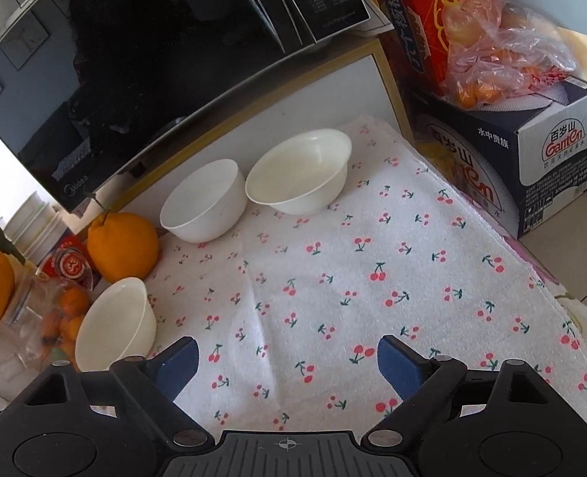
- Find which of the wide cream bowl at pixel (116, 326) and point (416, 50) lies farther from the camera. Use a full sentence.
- In terms of distance to the camera, between the wide cream bowl at pixel (116, 326) and point (416, 50) the larger belongs to point (416, 50).
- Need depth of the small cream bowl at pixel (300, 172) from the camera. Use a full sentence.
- From the viewpoint of this photo, the small cream bowl at pixel (300, 172) is 36.1 centimetres away.
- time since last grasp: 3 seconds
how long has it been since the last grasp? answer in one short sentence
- it's been 3 seconds since the last grasp.
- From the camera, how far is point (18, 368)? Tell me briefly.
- The camera is separated from point (18, 368) by 28.0 centimetres.
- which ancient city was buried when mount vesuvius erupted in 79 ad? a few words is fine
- pompeii, in roman italy
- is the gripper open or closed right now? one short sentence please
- the gripper is open.
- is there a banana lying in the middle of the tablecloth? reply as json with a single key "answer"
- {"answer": "no"}
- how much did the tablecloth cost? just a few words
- can't tell from the photo
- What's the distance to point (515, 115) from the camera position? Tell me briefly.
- Point (515, 115) sits 39.5 centimetres from the camera.
